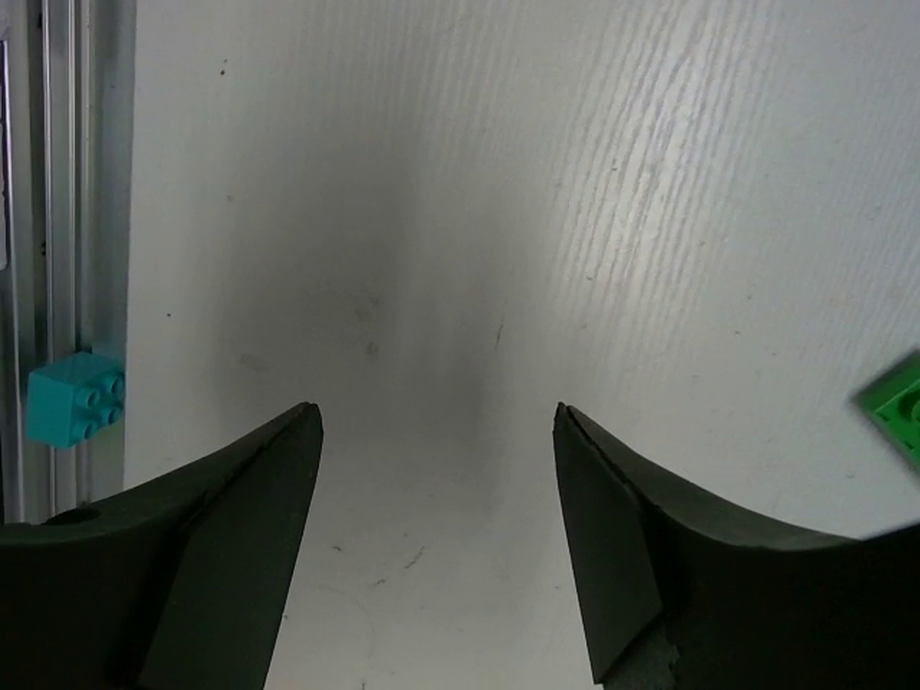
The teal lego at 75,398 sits 24.0 cm from the camera.
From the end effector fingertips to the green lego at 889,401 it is 18.0 cm.
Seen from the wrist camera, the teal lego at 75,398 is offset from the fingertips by 16.0 cm left.
